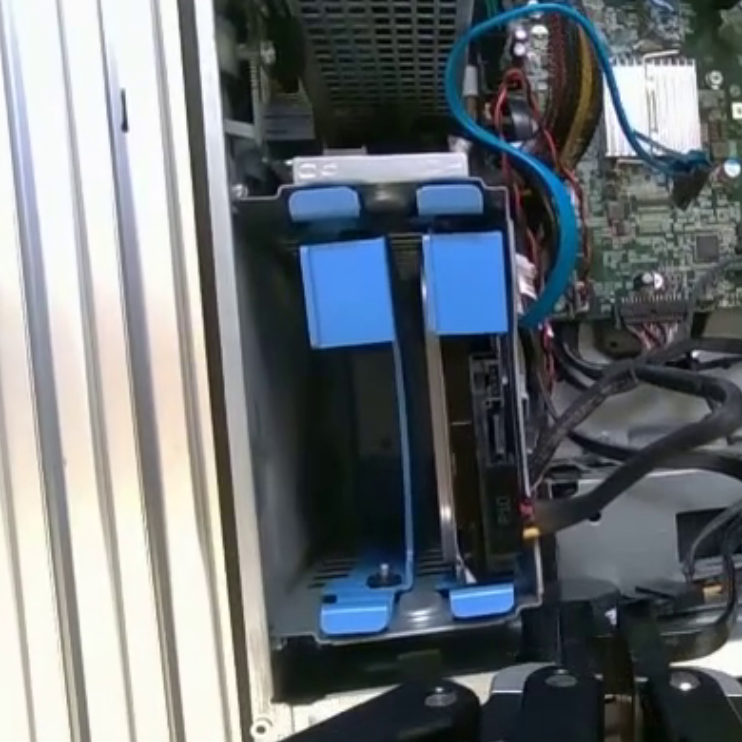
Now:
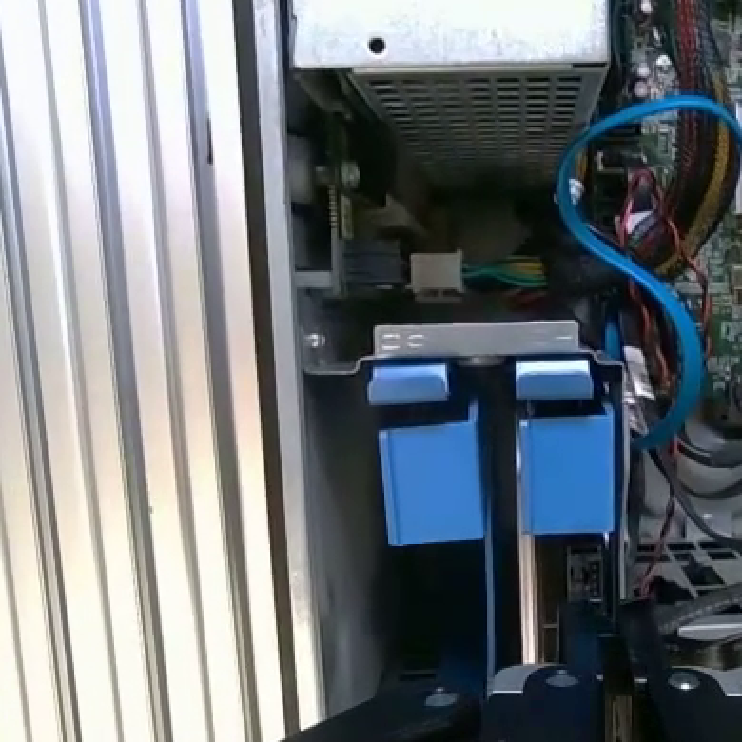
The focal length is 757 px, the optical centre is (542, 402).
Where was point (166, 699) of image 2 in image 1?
[85, 647]
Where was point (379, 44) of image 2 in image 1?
out of view
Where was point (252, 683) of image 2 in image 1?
[174, 626]
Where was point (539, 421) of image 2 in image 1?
[438, 237]
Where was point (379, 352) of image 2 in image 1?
[297, 181]
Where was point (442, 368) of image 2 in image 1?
[353, 192]
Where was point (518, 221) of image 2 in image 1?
hidden
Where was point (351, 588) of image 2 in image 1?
[276, 429]
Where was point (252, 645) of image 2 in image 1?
[174, 587]
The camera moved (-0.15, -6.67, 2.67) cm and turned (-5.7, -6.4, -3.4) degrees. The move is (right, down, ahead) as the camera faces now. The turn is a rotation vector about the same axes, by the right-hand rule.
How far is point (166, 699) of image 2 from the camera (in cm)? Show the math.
In image 1: (85, 647)
Lens distortion: small
Without the rotation = (85, 647) rotated by (5.7, 6.4, 3.4) degrees = (192, 532)
Disparity in y = 532 − 699 = -167 px
Pixels from centre = 532 − 402 = 130 px
Depth = (focal length × move down − pixels from centre × move ahead) ÷ disparity = (757 × (-6.67) − 130 × 2.67) ÷ (-167) = (-5049.19 − 347.1) ÷ (-167) = -5396.29 ÷ (-167) = 32.3 cm
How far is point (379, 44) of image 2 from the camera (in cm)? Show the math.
In image 1: out of view, so can't triangulate
Depth ≈ 14.6 cm
